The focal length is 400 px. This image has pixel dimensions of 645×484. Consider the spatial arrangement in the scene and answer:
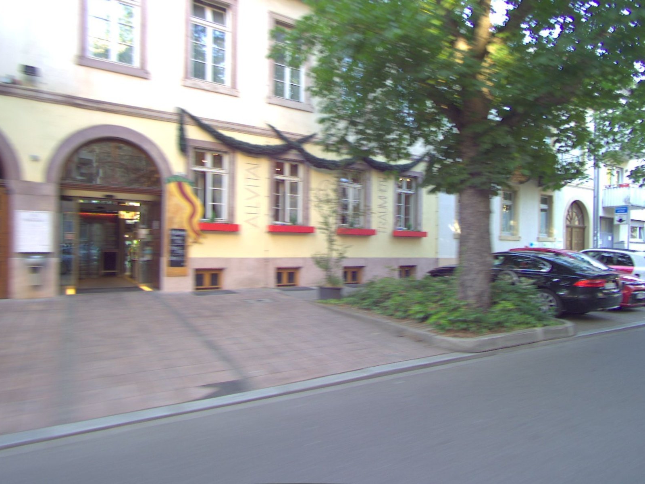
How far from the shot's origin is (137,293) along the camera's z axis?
9.19 metres

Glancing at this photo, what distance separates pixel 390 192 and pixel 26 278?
1067 cm

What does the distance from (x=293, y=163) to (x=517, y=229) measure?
441 inches

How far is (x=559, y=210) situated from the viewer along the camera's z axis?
20.1 m

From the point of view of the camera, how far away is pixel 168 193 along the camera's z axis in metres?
9.84

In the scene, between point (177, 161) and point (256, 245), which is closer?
point (177, 161)

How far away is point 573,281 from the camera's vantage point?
8557 mm

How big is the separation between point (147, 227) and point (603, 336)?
10961mm

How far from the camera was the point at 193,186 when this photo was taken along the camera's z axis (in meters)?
10.6

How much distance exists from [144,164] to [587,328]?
11541 millimetres

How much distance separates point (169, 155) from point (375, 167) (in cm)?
676

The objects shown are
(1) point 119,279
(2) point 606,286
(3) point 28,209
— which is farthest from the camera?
(1) point 119,279

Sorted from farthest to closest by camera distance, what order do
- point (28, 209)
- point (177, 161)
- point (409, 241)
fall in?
1. point (409, 241)
2. point (177, 161)
3. point (28, 209)

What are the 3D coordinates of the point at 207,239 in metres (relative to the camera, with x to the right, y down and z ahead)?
(-3.07, -0.06, 10.45)

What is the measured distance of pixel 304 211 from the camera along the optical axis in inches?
474

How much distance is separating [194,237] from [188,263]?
68 cm

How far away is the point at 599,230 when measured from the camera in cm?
2289

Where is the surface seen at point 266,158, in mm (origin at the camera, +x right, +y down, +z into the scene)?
(-1622, -2290, 11335)

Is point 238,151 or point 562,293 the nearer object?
point 562,293

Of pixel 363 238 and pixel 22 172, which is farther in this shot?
pixel 363 238

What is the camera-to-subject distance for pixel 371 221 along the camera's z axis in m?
13.5

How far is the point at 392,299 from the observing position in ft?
24.9

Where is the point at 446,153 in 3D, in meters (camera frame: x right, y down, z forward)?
(2.18, -1.51, 7.14)
